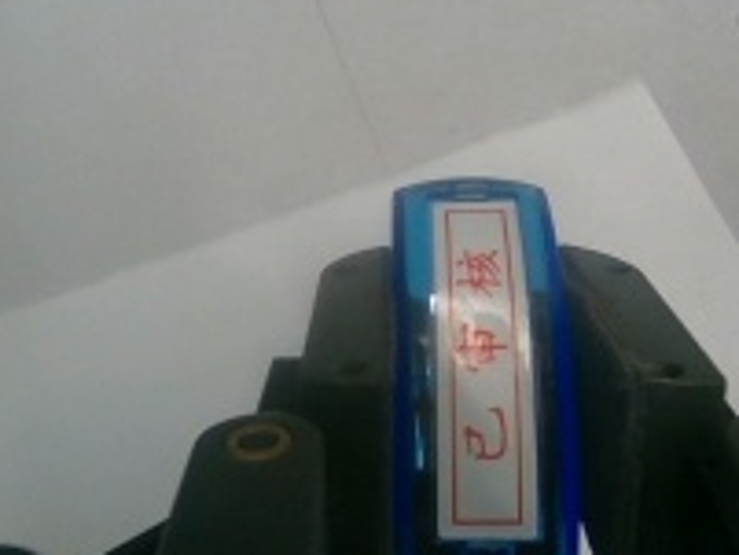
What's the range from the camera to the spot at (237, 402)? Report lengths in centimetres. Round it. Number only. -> 14
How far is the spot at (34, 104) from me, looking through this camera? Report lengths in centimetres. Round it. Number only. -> 17
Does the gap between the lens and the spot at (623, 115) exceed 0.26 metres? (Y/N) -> N
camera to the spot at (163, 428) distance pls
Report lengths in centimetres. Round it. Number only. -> 14
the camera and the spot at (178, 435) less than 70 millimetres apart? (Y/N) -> N
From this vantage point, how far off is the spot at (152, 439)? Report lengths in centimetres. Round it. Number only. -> 14
